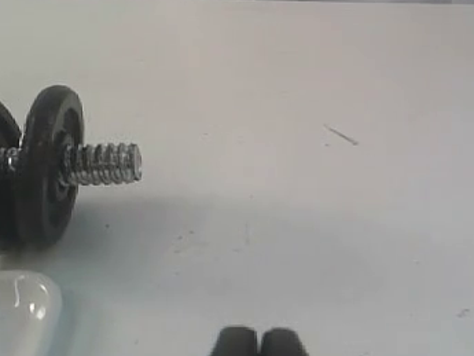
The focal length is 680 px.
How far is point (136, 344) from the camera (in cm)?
33.6
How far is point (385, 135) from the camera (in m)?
0.476
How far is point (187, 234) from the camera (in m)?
0.402
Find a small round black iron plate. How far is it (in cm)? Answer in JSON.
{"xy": [54, 124], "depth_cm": 34.9}
